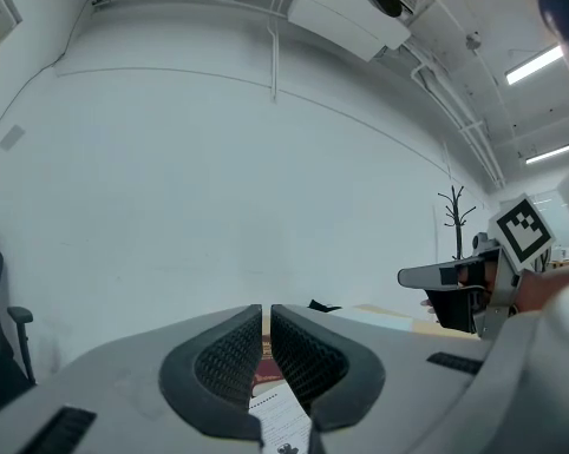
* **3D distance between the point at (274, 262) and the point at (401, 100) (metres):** 2.476
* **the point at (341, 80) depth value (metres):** 1.305
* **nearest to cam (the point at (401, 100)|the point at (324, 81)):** point at (324, 81)
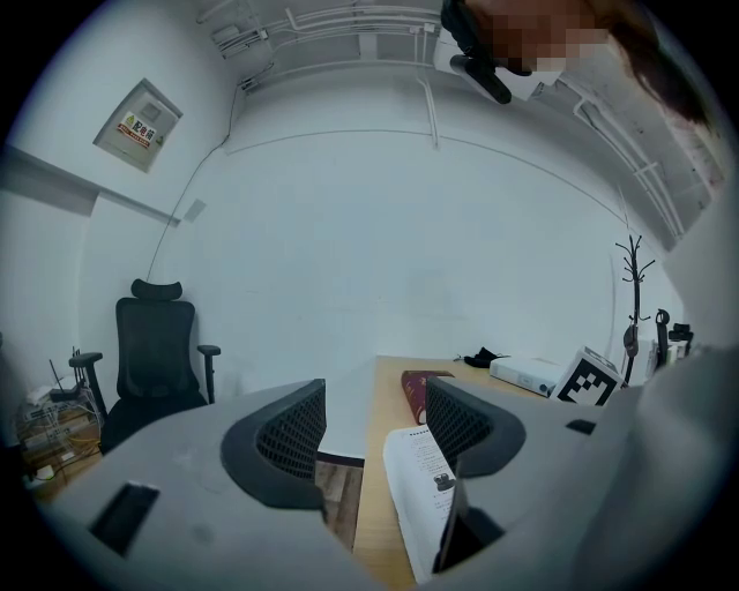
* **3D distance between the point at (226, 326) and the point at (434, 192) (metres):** 1.434
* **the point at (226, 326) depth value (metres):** 0.863
